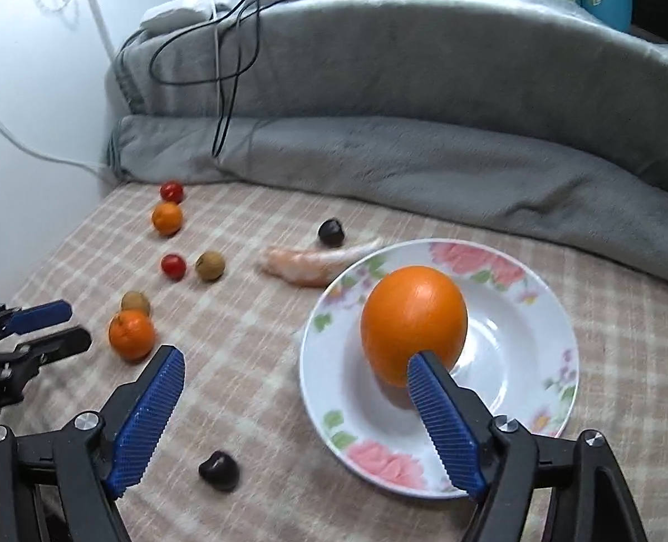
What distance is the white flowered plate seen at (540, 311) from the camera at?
20.3 centimetres
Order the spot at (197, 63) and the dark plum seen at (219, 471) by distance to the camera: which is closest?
the dark plum seen at (219, 471)
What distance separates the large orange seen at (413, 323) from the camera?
16.3 centimetres
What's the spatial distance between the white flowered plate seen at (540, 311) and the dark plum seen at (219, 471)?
22.7 centimetres
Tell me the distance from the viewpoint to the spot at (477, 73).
25.0 centimetres
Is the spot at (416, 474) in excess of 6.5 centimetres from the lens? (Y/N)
Y
